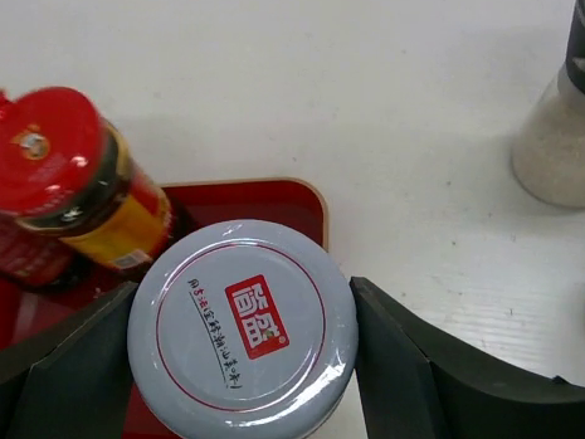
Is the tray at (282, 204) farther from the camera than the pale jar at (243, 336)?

yes

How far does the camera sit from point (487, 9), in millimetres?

369 millimetres

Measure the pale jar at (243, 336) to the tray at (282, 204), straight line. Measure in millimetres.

206 millimetres

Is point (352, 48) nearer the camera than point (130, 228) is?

no

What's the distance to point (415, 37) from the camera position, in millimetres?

371 millimetres

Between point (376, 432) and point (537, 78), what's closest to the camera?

point (376, 432)

